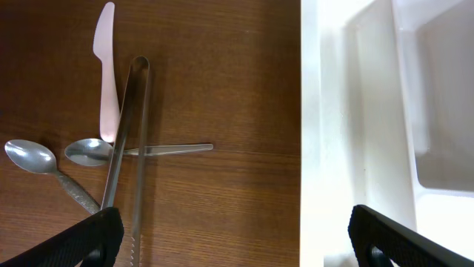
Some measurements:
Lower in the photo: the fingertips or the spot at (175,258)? The spot at (175,258).
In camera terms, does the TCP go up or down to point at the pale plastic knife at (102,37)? Up.
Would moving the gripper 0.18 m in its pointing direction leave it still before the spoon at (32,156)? No.
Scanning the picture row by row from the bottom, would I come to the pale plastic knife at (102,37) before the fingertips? No.
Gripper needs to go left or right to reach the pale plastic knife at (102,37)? Left.
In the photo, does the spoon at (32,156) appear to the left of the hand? Yes.
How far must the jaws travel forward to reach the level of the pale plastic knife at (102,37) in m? About 0.227 m.
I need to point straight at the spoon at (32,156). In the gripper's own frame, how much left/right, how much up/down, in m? Left 0.194 m / down 0.046 m.
